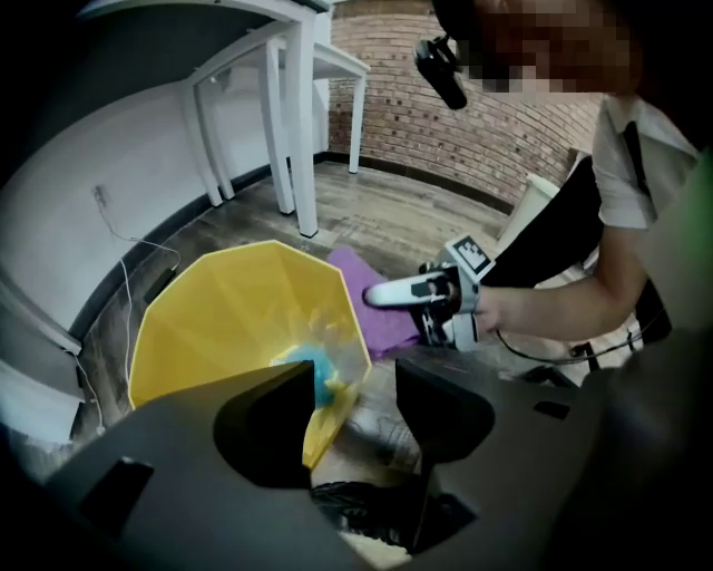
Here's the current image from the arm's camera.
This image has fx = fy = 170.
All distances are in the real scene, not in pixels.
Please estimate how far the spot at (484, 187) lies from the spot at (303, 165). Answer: I get 133.2 cm.
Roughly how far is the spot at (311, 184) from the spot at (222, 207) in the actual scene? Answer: I'd say 69.1 cm.
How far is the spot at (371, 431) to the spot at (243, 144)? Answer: Estimated: 144.4 cm.
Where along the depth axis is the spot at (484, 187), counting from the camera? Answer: It's 100.8 cm away.
